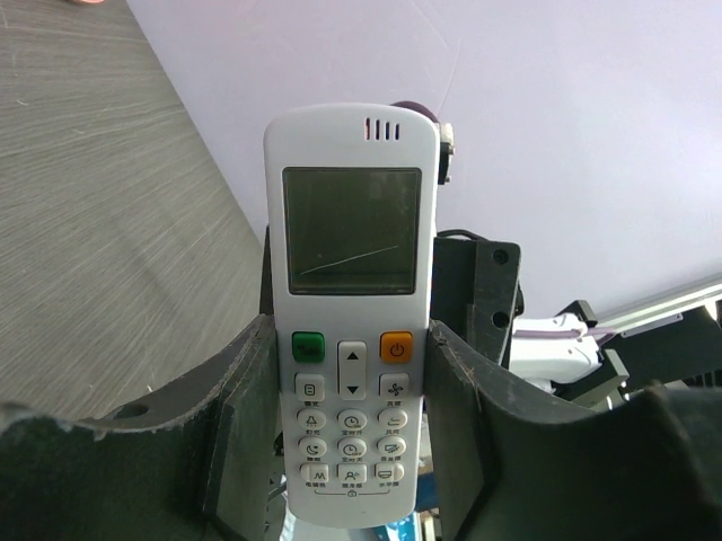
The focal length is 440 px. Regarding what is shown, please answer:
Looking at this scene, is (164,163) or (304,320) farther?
(164,163)

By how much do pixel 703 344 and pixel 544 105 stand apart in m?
0.599

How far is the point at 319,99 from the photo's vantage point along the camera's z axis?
0.612 meters

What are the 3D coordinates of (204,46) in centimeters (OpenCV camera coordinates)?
(-20.8, -29.9, 57.9)

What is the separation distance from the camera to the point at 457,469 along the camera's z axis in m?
0.090

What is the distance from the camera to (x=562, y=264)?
0.734 metres

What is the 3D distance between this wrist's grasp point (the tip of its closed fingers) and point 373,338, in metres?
0.021

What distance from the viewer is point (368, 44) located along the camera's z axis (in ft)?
1.918

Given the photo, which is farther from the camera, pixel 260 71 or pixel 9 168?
pixel 260 71

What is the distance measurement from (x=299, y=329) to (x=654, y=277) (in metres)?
0.804

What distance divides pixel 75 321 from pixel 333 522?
23.8 centimetres

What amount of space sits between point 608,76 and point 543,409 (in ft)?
2.264

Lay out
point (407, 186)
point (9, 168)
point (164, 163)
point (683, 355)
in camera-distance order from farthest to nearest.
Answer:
1. point (683, 355)
2. point (164, 163)
3. point (9, 168)
4. point (407, 186)

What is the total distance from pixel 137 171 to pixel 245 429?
409 millimetres

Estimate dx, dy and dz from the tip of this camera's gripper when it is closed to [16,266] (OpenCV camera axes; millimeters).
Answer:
(-209, -22, 120)

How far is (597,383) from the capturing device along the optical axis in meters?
0.436

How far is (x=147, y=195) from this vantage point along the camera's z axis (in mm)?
429

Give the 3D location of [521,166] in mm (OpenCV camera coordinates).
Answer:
(240, -160, 663)

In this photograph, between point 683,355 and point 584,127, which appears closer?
point 584,127

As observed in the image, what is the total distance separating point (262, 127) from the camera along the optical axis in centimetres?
62.4

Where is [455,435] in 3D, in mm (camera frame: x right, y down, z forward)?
(19, 34, 91)

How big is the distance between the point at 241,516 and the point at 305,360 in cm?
4.8

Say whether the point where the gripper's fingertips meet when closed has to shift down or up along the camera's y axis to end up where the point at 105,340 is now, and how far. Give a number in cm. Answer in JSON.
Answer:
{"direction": "down", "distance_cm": 3.0}

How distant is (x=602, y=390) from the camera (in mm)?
436

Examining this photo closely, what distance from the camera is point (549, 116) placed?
0.633 m

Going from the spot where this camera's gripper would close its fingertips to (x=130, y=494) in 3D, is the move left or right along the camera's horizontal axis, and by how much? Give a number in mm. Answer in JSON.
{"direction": "left", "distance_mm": 24}

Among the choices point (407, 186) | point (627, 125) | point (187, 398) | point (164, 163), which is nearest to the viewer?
point (187, 398)
